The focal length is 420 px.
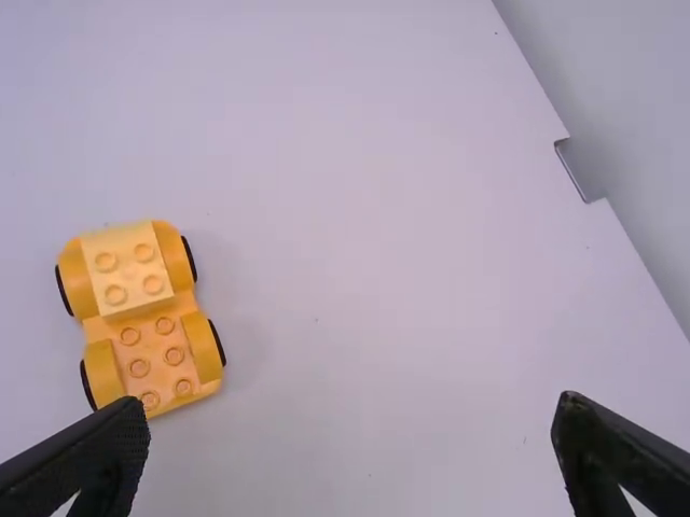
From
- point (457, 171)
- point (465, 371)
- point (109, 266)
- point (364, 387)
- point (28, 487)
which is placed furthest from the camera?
point (457, 171)

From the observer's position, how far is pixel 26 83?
0.787ft

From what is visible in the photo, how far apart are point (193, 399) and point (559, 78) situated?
0.437 m

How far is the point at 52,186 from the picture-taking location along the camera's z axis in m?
0.227

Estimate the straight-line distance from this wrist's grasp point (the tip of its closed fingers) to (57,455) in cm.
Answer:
5.5

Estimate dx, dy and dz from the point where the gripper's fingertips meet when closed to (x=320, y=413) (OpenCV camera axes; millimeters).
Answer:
(-15, 49, 143)

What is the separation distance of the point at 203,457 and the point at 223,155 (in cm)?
17.6

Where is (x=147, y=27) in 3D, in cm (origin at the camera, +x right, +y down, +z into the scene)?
(-13.3, -15.8, 27.9)

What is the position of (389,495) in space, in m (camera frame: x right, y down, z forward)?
(0.024, 0.131, 0.236)

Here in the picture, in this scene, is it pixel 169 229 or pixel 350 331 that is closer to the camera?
pixel 169 229

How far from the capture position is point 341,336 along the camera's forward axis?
0.841ft

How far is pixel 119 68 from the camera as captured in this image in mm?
263

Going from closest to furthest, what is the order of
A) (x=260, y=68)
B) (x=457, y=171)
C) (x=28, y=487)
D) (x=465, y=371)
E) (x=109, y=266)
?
(x=28, y=487) < (x=109, y=266) < (x=465, y=371) < (x=260, y=68) < (x=457, y=171)

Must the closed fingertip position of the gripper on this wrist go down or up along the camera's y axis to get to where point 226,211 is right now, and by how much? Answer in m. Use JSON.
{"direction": "up", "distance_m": 0.066}

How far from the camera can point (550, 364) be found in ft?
0.997

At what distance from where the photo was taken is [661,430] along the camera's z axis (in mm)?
320

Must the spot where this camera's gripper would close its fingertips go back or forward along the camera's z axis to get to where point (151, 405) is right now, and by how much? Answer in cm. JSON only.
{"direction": "forward", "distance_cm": 9.5}

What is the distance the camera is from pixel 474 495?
0.253m

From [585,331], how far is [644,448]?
0.969ft

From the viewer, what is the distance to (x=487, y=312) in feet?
0.983

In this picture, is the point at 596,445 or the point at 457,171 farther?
the point at 457,171

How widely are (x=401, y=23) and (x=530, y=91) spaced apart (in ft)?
0.462

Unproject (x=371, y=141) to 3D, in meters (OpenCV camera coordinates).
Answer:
(0.019, -0.090, 0.313)

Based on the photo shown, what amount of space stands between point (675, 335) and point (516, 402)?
188mm

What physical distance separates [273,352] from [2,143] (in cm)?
18.5

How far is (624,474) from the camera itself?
0.071 m
